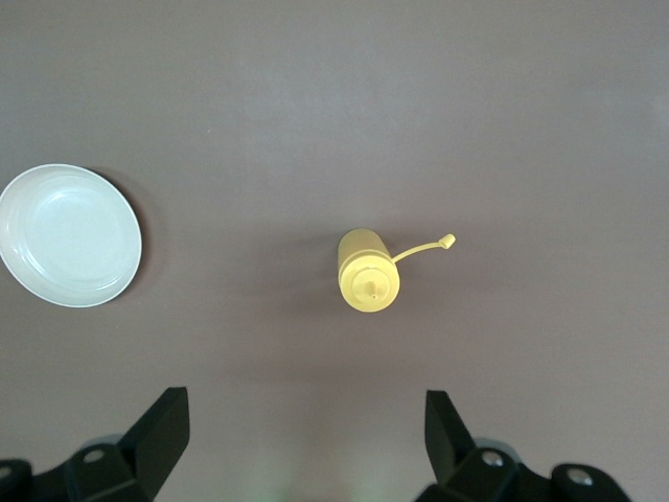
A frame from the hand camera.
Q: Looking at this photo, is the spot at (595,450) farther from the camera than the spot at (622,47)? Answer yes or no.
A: Yes.
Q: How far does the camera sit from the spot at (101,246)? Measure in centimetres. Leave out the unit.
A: 57.0
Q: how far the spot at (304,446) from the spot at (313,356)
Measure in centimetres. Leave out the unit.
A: 15.9
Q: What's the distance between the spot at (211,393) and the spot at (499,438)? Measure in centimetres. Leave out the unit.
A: 46.2
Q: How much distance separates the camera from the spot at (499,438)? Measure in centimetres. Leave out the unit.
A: 64.3
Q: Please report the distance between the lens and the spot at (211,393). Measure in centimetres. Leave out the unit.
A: 62.7
